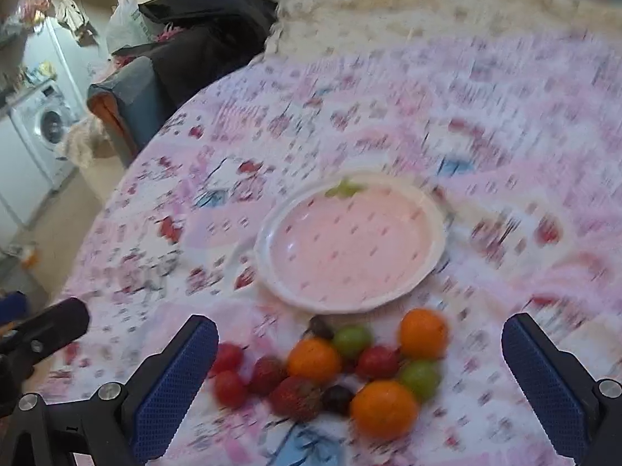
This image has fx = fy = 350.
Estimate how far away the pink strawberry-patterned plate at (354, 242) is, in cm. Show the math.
True size: about 19.5 cm
Edge pixels: (257, 263), (444, 224)
Size in pixels = sqrt((444 - 257)^2 + (263 - 224)^2) = 191 px
Depth = focal length * true size / size in pixels = 350 * 19.5 / 191 = 35.7 cm
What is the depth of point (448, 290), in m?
0.297
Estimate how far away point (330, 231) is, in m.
0.395
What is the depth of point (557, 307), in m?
0.252
